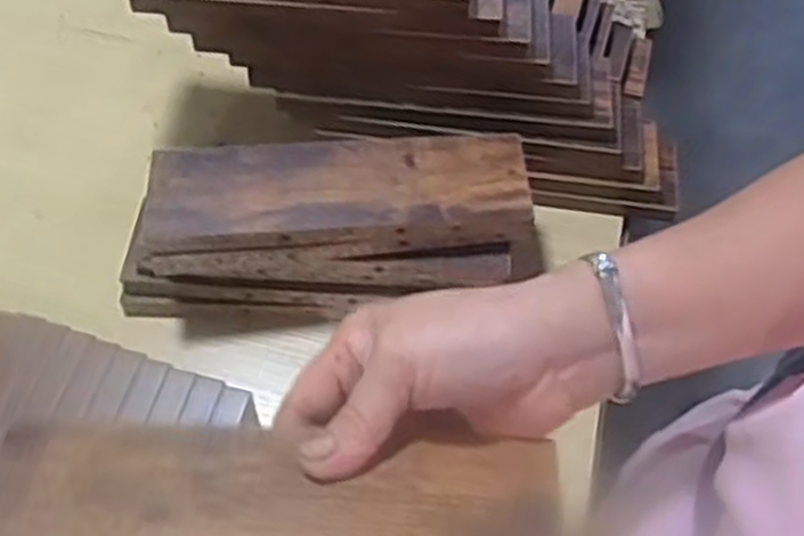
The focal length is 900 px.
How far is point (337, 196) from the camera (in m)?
0.507
